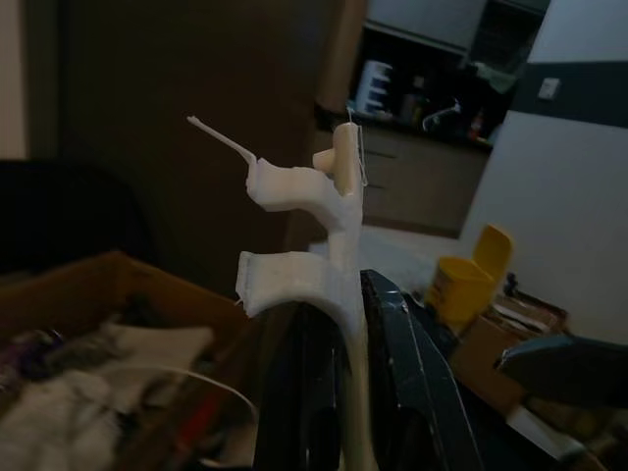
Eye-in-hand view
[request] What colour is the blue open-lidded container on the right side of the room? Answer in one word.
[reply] Yellow
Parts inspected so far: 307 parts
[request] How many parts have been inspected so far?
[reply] 307 parts
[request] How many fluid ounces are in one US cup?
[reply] There are 8 US fluid ounces in one US cup.
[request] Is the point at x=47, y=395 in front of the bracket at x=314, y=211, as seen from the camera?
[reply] no
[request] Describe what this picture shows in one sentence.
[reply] A white plastic part with two curved arms stands upright in front of a black gripper, with a dim, cluttered room blurred behind it.
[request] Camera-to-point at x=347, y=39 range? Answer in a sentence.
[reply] I'd estimate 27 in.
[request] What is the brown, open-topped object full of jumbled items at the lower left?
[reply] It looks like a cardboard box.
